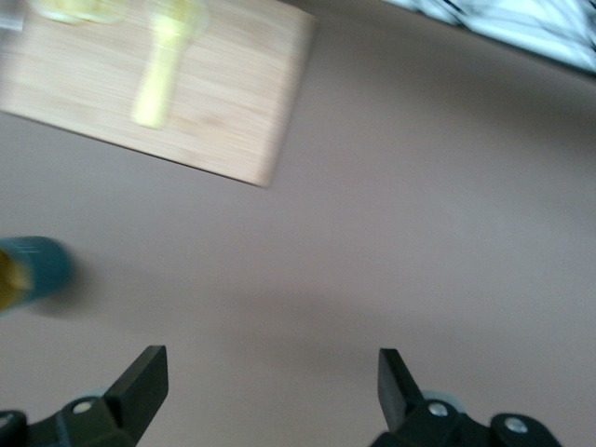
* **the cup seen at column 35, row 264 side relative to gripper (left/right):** Left
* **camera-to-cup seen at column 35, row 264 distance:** 16.1in
